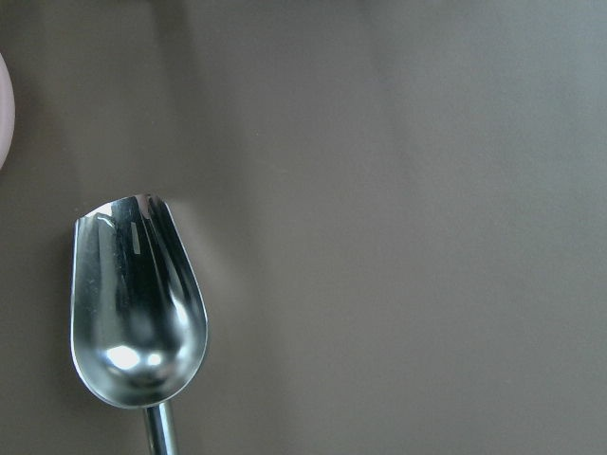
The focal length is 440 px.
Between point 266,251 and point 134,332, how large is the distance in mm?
110

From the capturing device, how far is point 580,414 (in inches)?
12.87

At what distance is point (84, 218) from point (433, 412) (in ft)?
0.971

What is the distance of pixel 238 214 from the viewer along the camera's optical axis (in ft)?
1.086

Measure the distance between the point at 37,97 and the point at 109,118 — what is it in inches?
2.31

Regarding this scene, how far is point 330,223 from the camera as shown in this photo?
328 mm

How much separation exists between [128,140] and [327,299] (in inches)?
7.58

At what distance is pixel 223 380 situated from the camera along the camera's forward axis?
1.111 ft

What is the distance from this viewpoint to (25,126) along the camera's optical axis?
0.335 m

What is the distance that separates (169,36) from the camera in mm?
326

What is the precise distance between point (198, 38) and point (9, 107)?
0.136 metres

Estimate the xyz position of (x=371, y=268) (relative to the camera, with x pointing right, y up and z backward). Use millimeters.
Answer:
(50, -32, -329)

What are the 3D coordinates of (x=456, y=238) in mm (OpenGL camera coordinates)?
(112, -9, -324)

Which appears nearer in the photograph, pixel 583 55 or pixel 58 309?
pixel 583 55

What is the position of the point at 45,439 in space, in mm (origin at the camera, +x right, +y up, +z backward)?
(-207, -171, -349)

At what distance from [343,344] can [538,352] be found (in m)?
0.144

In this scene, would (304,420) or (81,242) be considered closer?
(81,242)

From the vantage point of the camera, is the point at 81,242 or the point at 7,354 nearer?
the point at 81,242

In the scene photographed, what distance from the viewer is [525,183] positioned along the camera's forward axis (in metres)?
0.320

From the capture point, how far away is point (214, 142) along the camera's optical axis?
0.329m

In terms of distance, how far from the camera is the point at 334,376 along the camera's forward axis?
33.4cm
